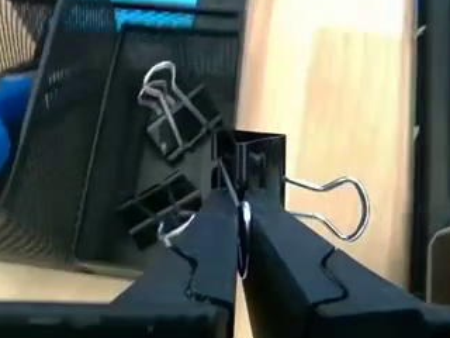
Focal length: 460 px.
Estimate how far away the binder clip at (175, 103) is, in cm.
22.7
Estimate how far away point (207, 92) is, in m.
0.222
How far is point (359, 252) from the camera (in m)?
0.194
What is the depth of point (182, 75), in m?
0.232
